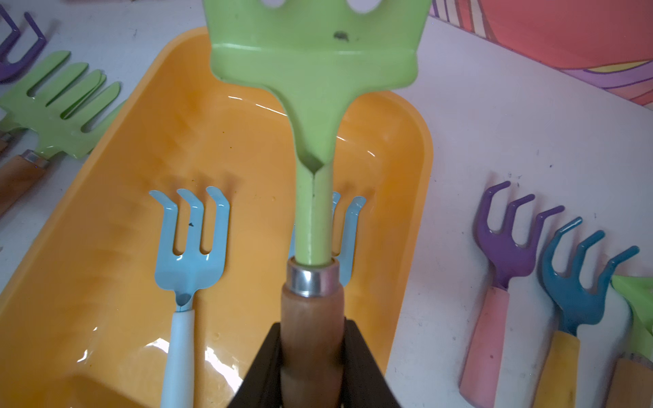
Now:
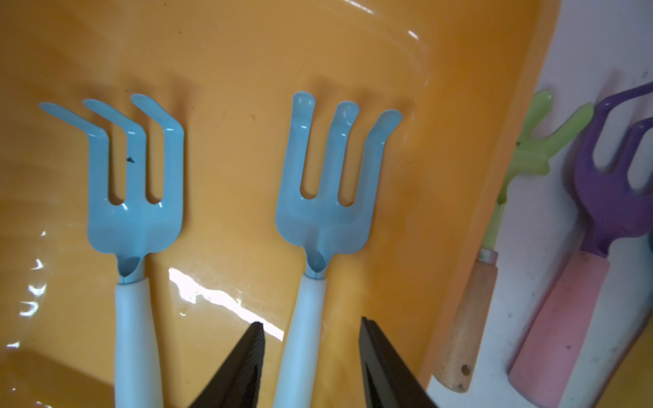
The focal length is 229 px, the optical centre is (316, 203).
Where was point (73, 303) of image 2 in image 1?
[130, 331]
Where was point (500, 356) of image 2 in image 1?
[452, 372]
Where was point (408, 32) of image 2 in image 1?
[368, 151]
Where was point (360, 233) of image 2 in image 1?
[345, 274]
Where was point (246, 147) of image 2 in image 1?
[269, 217]
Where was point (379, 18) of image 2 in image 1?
[351, 144]
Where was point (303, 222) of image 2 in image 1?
hidden
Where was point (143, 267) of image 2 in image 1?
[192, 300]
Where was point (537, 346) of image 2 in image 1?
[473, 358]
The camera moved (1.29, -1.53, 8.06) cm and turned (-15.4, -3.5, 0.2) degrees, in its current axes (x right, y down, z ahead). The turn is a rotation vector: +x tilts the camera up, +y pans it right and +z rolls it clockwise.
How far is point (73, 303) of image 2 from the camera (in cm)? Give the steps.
Match in image 1: (130, 331)
Lens distortion: small, but non-square pixels can throw off triangulation
Depth by eye ≈ 15.7 cm
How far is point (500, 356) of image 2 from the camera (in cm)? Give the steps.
Match in image 1: (452, 372)
Lens distortion: small, but non-square pixels can throw off triangulation
Depth by eye ≈ 17.0 cm
